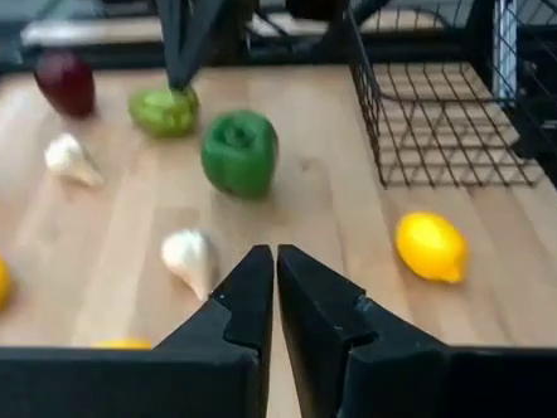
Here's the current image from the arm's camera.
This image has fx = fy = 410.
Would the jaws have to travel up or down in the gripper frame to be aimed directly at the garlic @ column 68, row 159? down
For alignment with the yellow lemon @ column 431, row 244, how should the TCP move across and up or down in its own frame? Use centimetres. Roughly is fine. 15cm right / 9cm down
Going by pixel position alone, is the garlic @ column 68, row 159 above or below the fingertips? above
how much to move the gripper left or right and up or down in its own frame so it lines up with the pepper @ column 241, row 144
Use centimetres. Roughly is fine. 1cm left / 3cm down
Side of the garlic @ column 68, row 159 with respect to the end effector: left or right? left
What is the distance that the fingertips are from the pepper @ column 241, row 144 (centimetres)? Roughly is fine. 29cm
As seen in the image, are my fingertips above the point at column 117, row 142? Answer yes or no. no
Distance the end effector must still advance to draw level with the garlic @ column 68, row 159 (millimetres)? 342mm
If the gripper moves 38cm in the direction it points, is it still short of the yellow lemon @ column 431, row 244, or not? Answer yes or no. no
